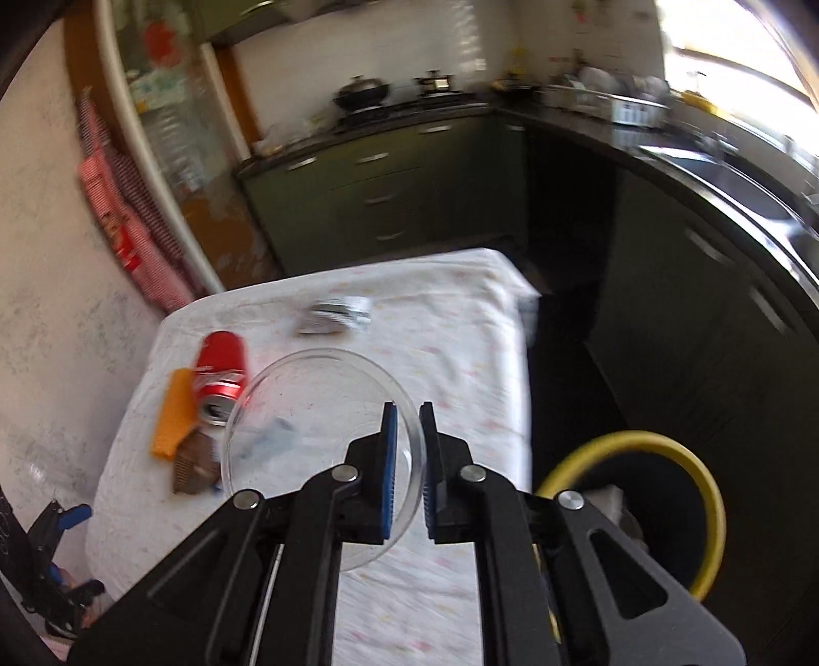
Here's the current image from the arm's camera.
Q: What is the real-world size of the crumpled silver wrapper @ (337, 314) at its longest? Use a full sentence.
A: Along its longest axis, the crumpled silver wrapper @ (337, 314) measures 3.7 inches.
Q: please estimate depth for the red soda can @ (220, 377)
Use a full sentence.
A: From where the picture was taken, the red soda can @ (220, 377) is about 12.0 inches away.
